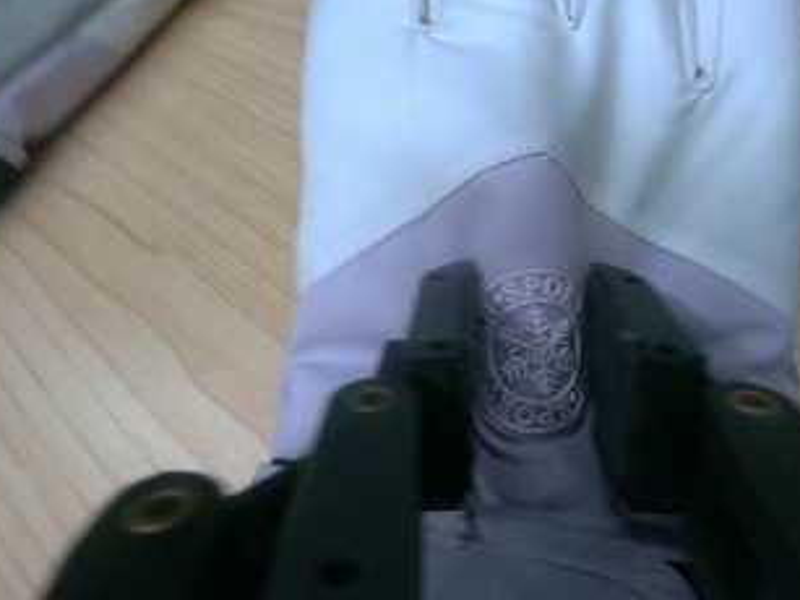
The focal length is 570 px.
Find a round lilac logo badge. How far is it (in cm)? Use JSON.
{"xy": [530, 382], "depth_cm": 8.6}
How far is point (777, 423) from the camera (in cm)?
6.4
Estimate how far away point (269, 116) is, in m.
0.166
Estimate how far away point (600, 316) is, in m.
0.086
